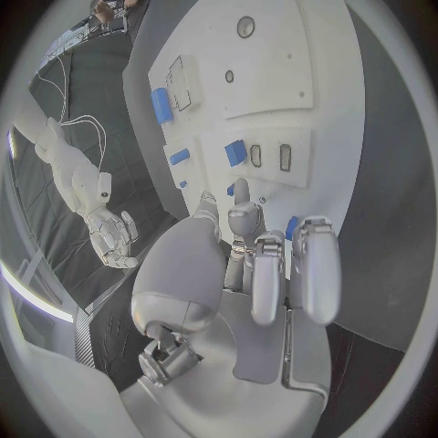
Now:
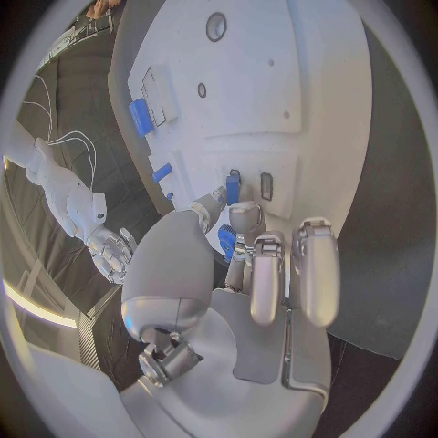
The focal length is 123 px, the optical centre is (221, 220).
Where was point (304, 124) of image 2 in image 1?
[315, 102]
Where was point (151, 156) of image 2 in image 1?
[165, 146]
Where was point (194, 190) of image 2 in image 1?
[210, 175]
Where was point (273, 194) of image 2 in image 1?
[291, 165]
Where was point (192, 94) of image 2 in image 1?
[218, 80]
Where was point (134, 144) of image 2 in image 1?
[147, 138]
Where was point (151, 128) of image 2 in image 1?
[170, 116]
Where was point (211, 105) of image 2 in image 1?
[236, 88]
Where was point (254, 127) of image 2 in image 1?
[275, 105]
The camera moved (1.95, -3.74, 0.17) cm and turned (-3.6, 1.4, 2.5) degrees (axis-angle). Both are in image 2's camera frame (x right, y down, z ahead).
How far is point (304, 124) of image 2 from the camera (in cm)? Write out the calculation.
Same point in image 1: (315, 102)
Lens distortion: too large to triangulate
Estimated depth ≈ 6.6 cm
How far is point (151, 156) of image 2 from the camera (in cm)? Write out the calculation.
Same point in image 1: (165, 146)
Lens distortion: too large to triangulate
Estimated depth ≈ 26.1 cm
